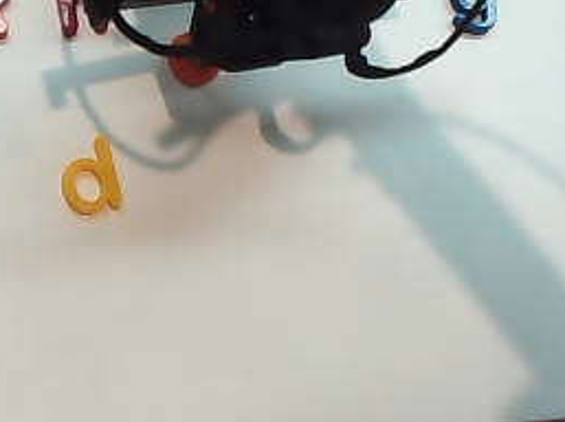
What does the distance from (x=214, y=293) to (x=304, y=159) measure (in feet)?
0.248

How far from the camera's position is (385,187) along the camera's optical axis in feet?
1.501

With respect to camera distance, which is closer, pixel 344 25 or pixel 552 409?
pixel 344 25

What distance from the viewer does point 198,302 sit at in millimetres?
416

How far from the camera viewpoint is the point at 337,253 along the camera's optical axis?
441mm

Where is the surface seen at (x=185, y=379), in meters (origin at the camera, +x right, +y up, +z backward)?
(-0.039, -0.067, -0.406)

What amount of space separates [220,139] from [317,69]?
2.43 inches

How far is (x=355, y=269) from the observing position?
44.1cm

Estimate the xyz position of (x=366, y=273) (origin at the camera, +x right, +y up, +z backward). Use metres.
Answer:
(0.036, -0.027, -0.442)

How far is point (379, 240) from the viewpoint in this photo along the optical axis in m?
0.449

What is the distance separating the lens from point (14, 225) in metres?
0.402

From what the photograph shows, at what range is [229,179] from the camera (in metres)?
0.436

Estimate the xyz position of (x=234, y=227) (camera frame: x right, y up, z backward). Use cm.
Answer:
(-2.1, -0.7, -43.0)

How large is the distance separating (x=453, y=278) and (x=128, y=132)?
15.9 centimetres

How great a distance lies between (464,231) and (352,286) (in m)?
0.063

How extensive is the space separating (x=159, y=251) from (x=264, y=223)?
49mm

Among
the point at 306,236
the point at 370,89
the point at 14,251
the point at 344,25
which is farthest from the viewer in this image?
the point at 370,89

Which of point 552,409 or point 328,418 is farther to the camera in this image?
point 552,409

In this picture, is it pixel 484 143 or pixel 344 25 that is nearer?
pixel 344 25

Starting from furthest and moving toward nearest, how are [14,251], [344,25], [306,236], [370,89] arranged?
[370,89]
[306,236]
[14,251]
[344,25]

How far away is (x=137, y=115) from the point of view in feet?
1.418

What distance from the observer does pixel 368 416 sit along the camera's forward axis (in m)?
0.424

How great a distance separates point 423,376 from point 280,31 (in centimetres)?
17.0
